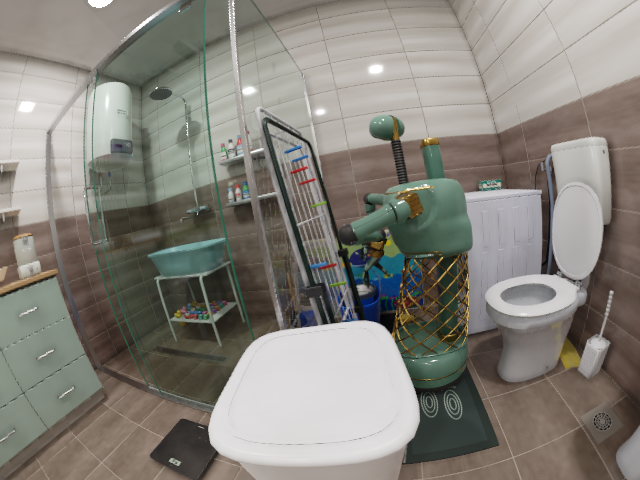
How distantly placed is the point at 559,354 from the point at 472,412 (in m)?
0.55

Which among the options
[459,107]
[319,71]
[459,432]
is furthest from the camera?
[319,71]

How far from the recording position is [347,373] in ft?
1.55

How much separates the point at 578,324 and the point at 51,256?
3.42 meters

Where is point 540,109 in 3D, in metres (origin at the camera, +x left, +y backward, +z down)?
(-1.243, -0.863, -0.735)

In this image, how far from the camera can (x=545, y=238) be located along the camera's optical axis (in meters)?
1.09

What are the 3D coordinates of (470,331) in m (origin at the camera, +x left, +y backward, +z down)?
(-0.894, -1.219, 0.544)

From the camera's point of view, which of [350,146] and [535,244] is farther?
[350,146]

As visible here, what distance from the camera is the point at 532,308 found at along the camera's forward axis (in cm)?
65.2

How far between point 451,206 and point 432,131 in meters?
1.07

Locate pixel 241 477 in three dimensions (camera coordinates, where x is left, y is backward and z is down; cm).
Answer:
(29.5, -59.4, 89.3)

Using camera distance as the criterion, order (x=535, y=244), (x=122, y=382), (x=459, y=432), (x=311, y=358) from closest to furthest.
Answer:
(x=311, y=358) → (x=459, y=432) → (x=535, y=244) → (x=122, y=382)

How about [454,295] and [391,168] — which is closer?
[454,295]

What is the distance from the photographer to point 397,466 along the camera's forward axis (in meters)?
0.33

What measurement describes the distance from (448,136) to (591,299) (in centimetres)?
143.4

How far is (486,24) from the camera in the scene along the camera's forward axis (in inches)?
38.30

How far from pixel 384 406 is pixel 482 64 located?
220.3 cm

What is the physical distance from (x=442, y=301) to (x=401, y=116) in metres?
1.33

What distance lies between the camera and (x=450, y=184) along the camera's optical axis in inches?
32.36

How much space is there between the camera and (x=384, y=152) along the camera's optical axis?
1.67 metres

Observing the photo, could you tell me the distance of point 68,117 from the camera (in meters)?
1.14

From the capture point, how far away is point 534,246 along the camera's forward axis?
105.2cm

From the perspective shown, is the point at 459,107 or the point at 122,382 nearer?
the point at 122,382
